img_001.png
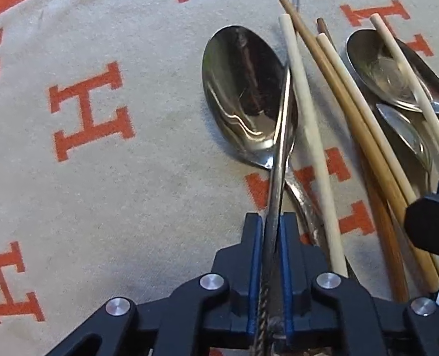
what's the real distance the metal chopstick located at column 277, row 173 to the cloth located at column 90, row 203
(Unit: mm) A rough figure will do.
Just about 90 mm.
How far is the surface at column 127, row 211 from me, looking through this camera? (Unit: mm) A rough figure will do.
I'd estimate 139 mm.
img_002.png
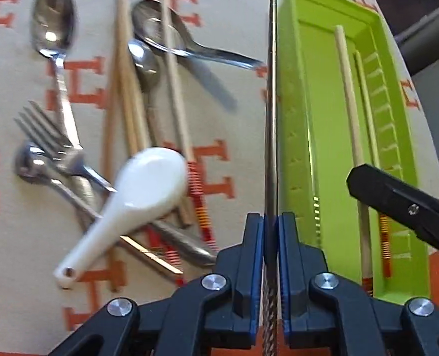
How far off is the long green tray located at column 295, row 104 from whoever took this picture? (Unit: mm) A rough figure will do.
About 220 mm.
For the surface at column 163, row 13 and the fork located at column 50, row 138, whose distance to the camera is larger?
That's the surface at column 163, row 13.
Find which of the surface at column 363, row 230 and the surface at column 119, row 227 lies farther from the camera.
That's the surface at column 119, row 227.
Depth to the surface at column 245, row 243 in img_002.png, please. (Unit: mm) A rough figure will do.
About 103 mm.
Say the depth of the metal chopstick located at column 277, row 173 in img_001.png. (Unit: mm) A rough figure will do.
Somewhere near 132 mm.
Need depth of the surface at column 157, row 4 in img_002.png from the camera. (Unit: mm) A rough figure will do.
About 228 mm from the camera.
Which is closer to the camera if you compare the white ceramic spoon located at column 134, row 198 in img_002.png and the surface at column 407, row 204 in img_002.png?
the surface at column 407, row 204 in img_002.png
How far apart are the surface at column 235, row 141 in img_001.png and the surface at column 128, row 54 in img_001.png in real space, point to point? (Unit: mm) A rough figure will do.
That's roughly 76 mm.
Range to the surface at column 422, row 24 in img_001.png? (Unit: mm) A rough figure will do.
It's roughly 142 mm from the lens.
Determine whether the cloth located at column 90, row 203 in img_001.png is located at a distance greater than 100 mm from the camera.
Yes
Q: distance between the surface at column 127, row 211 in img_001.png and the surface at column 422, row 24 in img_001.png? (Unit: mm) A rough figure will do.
Looks like 199 mm.
